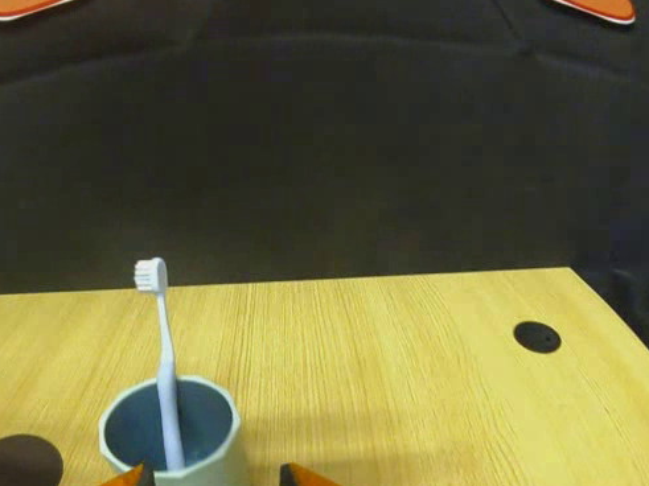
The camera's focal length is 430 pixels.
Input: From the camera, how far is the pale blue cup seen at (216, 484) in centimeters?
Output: It's 16.1 centimeters away.
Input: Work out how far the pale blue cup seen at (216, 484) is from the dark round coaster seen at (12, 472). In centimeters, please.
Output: approx 19.0 centimeters
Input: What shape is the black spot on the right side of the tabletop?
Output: It is round.
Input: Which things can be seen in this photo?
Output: A white toothbrush, a pale cup, a light wooden table, dark round spots on the table, a black backdrop and some orange pieces at the edges are in view.
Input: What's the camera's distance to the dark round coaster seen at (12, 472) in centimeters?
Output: The camera is 20.3 centimeters from the dark round coaster seen at (12, 472).
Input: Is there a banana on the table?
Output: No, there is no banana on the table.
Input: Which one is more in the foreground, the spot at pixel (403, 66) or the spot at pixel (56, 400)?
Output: The spot at pixel (56, 400) is closer.
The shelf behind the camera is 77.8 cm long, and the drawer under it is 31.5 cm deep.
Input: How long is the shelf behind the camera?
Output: The shelf behind the camera is 77.8 cm long.
